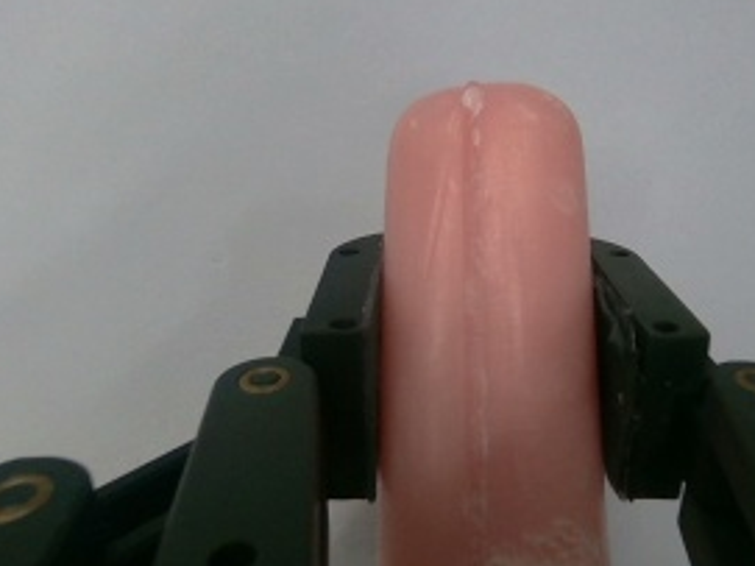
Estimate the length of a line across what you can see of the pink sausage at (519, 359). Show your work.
Physical span ~ 2.8 cm
Edge pixels: (383, 359), (594, 359)
Apparent span = 594 - 383 = 211 px
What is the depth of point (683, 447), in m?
0.077
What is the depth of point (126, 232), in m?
0.135
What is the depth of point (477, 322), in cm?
7.2
